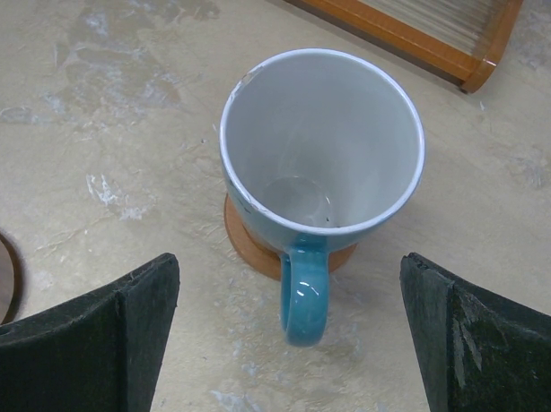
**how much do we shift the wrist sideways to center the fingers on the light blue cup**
16 mm right

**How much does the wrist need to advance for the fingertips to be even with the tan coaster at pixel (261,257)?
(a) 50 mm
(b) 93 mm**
(a)

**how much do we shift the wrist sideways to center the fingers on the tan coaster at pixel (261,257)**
18 mm left

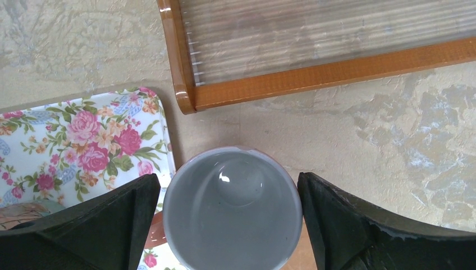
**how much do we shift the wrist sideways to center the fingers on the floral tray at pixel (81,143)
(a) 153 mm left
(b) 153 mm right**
(a)

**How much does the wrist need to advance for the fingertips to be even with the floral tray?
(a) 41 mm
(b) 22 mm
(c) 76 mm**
(c)

